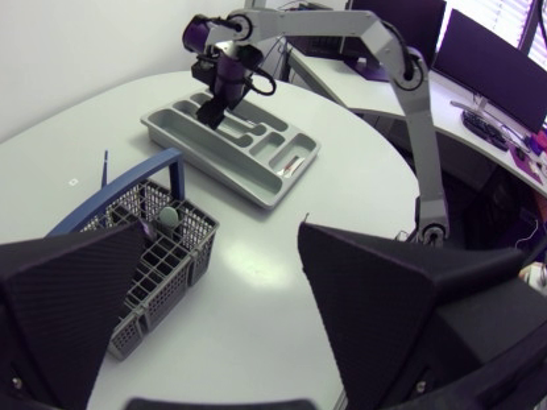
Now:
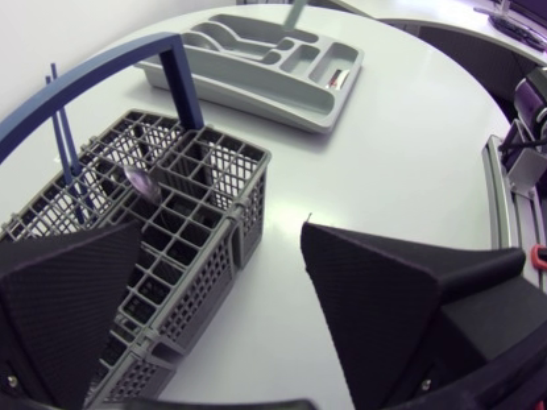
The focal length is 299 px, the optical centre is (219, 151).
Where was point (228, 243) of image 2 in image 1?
[187, 269]
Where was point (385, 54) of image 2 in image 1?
[343, 145]
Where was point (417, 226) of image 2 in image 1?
hidden
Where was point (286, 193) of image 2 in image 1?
[229, 249]
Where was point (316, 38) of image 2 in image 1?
[286, 127]
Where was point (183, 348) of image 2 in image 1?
[148, 326]
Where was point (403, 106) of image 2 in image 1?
[339, 195]
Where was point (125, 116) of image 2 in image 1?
[136, 180]
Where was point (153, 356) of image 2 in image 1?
[136, 322]
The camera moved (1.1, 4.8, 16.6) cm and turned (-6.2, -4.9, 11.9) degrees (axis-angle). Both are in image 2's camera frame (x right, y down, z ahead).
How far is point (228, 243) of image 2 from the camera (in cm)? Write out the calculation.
In image 1: (187, 269)
Lens distortion: too large to triangulate
Estimated depth ≈ 20.3 cm
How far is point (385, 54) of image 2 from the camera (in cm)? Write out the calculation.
In image 1: (343, 145)
Lens distortion: too large to triangulate
Estimated depth ≈ 58.4 cm
